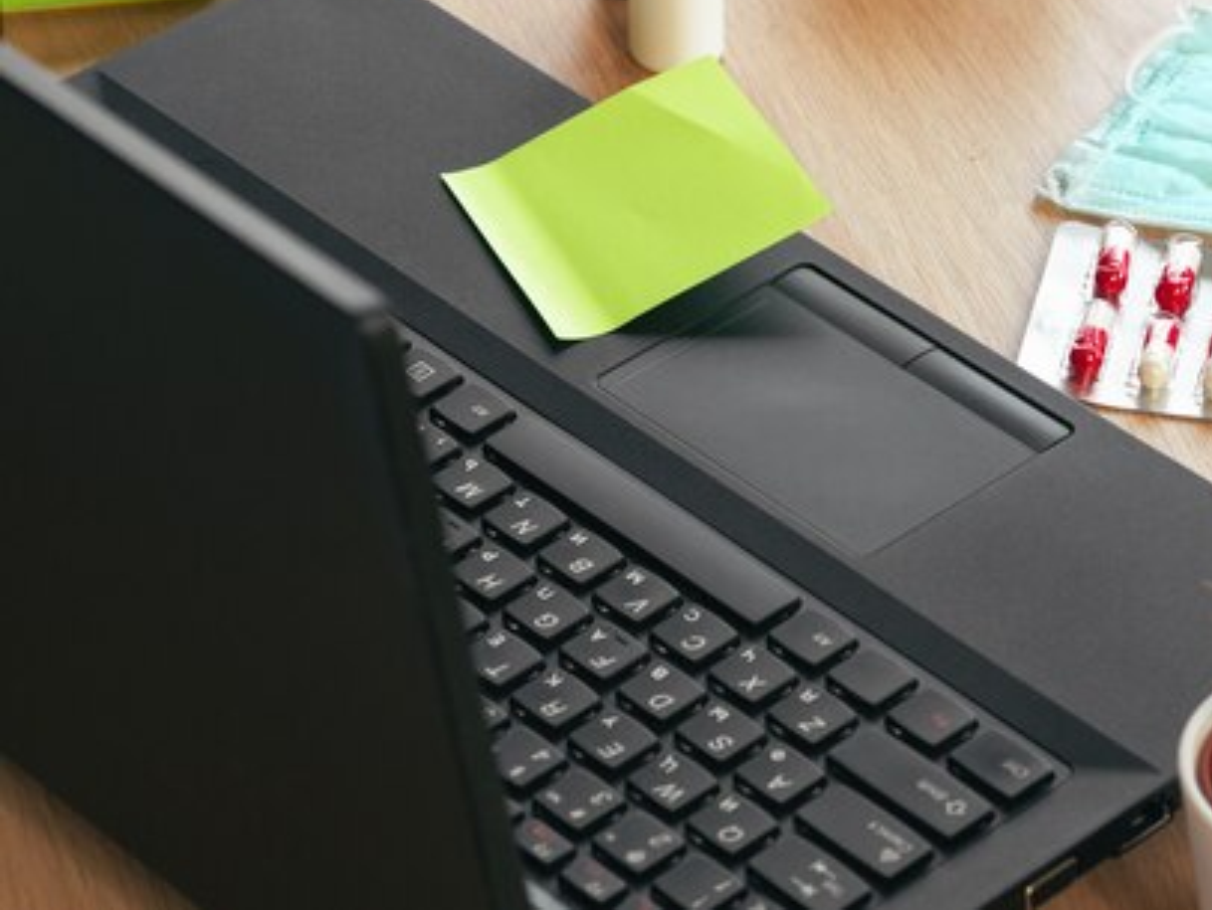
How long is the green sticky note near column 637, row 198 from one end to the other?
roughly 7.8 centimetres
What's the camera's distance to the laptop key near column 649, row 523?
roughly 102.8 centimetres
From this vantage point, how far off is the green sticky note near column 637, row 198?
roughly 111.5 centimetres
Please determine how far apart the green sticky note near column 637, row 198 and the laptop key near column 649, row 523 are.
roughly 11.6 centimetres
